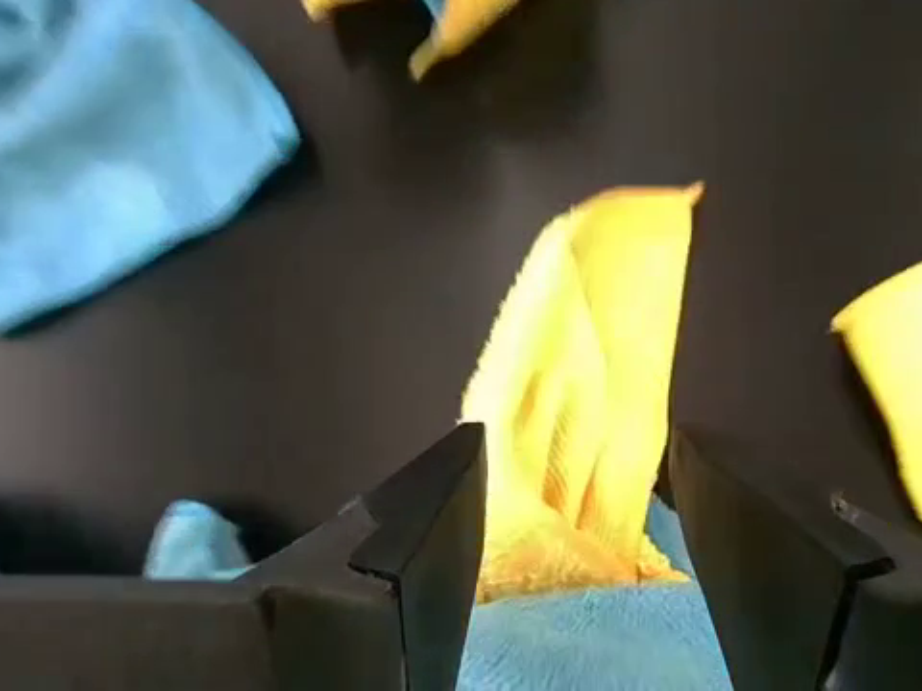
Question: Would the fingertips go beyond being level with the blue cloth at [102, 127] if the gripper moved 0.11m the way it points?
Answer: no

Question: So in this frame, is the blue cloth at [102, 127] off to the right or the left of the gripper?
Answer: left

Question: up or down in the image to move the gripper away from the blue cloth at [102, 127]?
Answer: down

